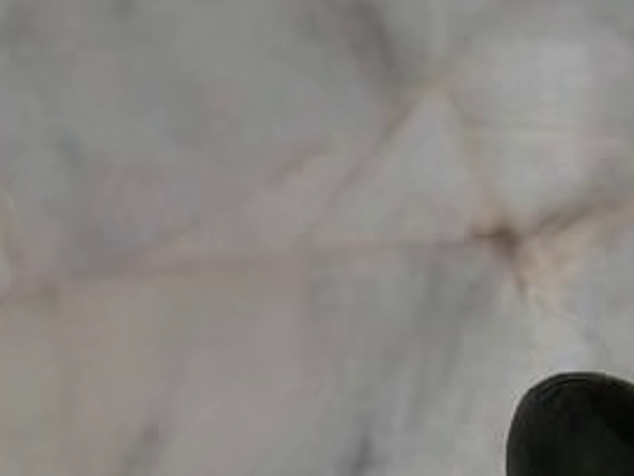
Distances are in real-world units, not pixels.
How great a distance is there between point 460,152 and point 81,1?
1.154 ft

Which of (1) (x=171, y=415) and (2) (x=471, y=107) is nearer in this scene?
(1) (x=171, y=415)

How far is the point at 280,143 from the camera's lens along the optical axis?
2.697 ft

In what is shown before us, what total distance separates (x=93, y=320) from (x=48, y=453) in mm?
108

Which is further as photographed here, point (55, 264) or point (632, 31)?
point (632, 31)

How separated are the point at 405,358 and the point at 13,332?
0.994 feet

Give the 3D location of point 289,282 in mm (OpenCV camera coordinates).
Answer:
(-22, 37, 765)

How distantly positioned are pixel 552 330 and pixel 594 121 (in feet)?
0.669

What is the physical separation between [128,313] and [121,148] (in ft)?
0.489

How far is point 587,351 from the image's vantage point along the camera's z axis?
79.9cm

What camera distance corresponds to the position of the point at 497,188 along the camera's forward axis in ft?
2.764

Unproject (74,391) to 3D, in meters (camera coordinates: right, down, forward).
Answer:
(-0.180, 0.115, 0.695)

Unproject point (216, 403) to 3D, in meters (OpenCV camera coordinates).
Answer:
(-0.075, 0.125, 0.712)

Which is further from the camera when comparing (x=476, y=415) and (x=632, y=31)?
(x=632, y=31)

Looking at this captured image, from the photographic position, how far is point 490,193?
840 millimetres

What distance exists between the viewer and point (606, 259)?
0.841 meters

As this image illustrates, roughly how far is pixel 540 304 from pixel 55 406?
1.290 ft

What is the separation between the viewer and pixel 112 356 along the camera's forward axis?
0.711 meters

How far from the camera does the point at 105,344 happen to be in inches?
28.09

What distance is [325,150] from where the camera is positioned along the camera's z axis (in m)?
0.826

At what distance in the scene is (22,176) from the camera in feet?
2.514
